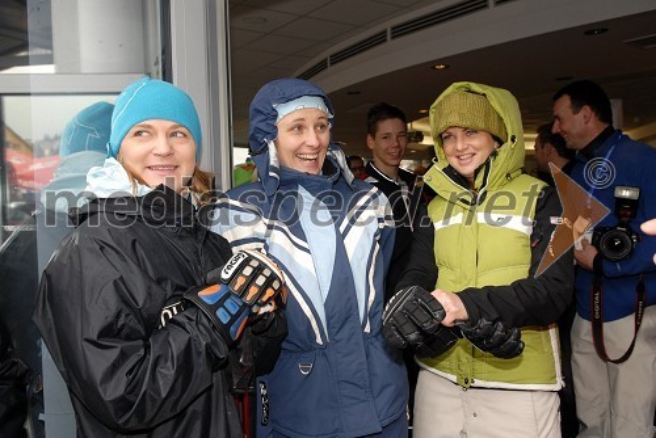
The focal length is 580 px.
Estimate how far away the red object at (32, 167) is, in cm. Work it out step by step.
Edges: (6, 162), (58, 162)
Physical size ≈ 17.6 cm
Size in pixels = 58 − 6 = 52 px
Depth = focal length × physical size ÷ size in pixels = 580 × 17.6 ÷ 52 = 196.3 cm
